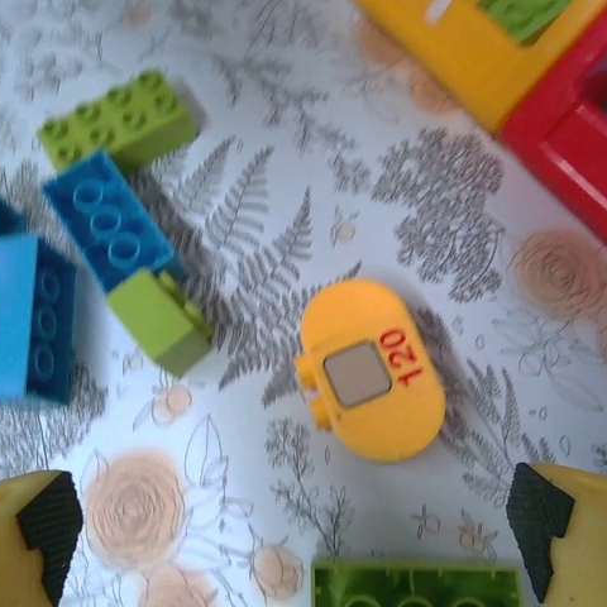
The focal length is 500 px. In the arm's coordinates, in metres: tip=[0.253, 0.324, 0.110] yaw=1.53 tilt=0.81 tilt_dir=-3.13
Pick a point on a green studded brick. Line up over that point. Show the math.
Green studded brick: at (342, 584)
Going straight down, the gripper lands at: (306, 494)
Error right in the picture ~ 0.011 m
Error up in the picture ~ -0.028 m
Picture right, in the arm's axes = (cos(yaw), sin(yaw)) = (cos(1.53), sin(1.53)) = (0.041, 0.999)
Picture up, in the arm's axes = (-sin(yaw), cos(yaw)) = (-0.999, 0.041)
Move = error right * picture right + error up * picture up = 0.011 * (0.041, 0.999) + (-0.028) * (-0.999, 0.041) = (0.028, 0.010) m
Goal = tip + move = (0.253, 0.324) + (0.028, 0.010) = (0.281, 0.334) m
Distance to move = sqrt(0.028**2 + 0.010**2) = 0.030 m
Lined up to begin with (within 0.02 m)? 0.030 >= 0.02, so no
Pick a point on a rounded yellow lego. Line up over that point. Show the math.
Rounded yellow lego: at (367, 363)
Going straight down, the gripper lands at: (306, 494)
Error right in the picture ~ 0.021 m
Error up in the picture ~ 0.040 m
Picture right, in the arm's axes = (cos(yaw), sin(yaw)) = (cos(1.53), sin(1.53)) = (0.041, 0.999)
Picture up, in the arm's axes = (-sin(yaw), cos(yaw)) = (-0.999, 0.041)
Move = error right * picture right + error up * picture up = 0.021 * (0.041, 0.999) + 0.040 * (-0.999, 0.041) = (-0.039, 0.023) m
Goal = tip + move = (0.253, 0.324) + (-0.039, 0.023) = (0.214, 0.347) m
Distance to move = sqrt((-0.039)**2 + 0.023**2) = 0.045 m
Lined up to begin with (within 0.02 m)? 0.045 >= 0.02, so no
